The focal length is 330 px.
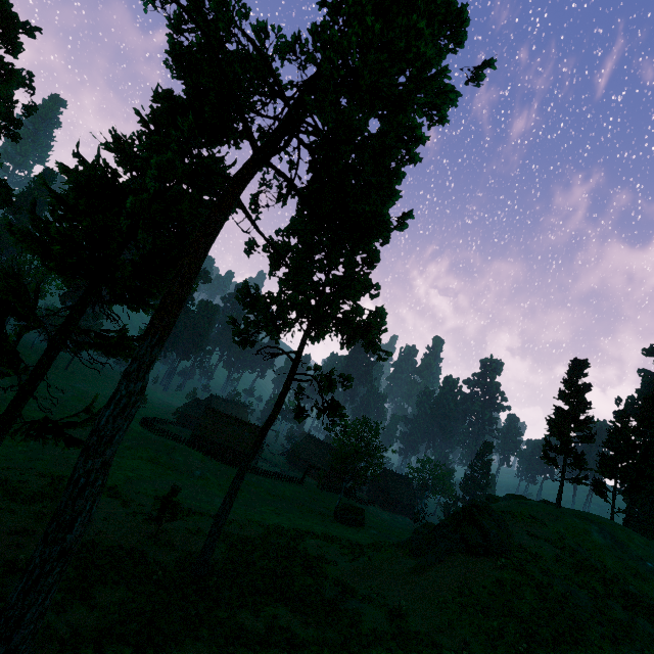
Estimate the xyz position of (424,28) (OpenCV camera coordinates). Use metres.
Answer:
(3.87, -11.85, 12.97)

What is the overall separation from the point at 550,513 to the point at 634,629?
51.6 feet

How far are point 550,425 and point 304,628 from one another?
3268cm

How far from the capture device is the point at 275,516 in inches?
1499

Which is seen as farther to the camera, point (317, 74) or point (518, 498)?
point (518, 498)

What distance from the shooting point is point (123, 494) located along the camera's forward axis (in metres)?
29.7

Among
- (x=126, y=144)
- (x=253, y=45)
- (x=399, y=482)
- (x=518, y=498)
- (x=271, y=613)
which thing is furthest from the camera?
(x=399, y=482)

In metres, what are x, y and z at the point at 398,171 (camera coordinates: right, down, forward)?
(3.19, -7.01, 14.70)

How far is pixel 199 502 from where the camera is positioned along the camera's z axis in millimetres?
34406

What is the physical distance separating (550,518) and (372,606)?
21733 mm

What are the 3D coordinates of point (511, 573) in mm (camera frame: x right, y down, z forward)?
(11475, 15353, 20344)

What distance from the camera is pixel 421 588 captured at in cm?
2131

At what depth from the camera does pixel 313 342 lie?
65.6 feet

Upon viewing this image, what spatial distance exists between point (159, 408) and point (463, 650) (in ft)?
254

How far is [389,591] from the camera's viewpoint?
21984 millimetres

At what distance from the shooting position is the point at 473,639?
16.6m

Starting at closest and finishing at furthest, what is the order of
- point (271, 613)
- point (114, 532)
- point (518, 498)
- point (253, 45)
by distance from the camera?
point (253, 45) → point (271, 613) → point (114, 532) → point (518, 498)

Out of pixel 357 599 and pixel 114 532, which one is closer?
pixel 357 599

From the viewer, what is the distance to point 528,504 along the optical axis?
33.3 meters

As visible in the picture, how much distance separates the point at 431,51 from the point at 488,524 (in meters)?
28.3

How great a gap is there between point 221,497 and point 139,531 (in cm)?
1772

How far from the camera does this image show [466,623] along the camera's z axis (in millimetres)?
17516

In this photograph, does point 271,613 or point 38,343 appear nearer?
point 271,613
